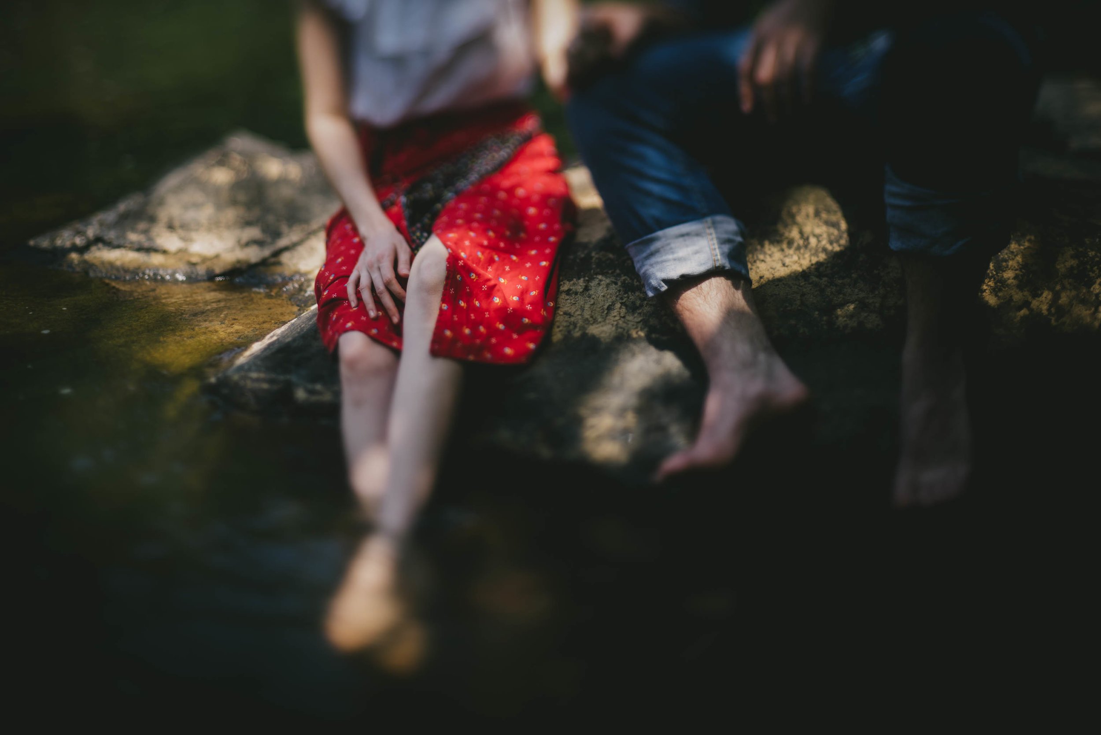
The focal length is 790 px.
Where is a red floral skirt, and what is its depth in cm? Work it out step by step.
Position in the image: (474, 223)
Edge pixels: (399, 349), (513, 105)
Apparent size = √((513 - 399)² + (349 - 105)²) = 269 px
Real size ≈ 40.5 cm
Distance from the camera = focal length × real size / apparent size = 790 × 40.5 / 269 = 118.9 cm
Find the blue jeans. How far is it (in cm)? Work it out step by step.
Position in the image: (869, 79)
Edge pixels: (588, 165), (1027, 112)
Apparent size = √((1027 - 588)² + (165 - 112)²) = 442 px
Real size ≈ 58.8 cm
Distance from the camera = focal length × real size / apparent size = 790 × 58.8 / 442 = 105.1 cm
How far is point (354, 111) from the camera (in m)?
1.349
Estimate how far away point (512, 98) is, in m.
1.410
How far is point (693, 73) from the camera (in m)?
1.172
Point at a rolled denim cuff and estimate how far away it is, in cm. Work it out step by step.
Position in the image: (689, 252)
Edge pixels: (634, 264), (744, 239)
Apparent size = √((744 - 634)² + (264 - 239)²) = 113 px
Real size ≈ 15.2 cm
Distance from the camera = focal length × real size / apparent size = 790 × 15.2 / 113 = 106.3 cm
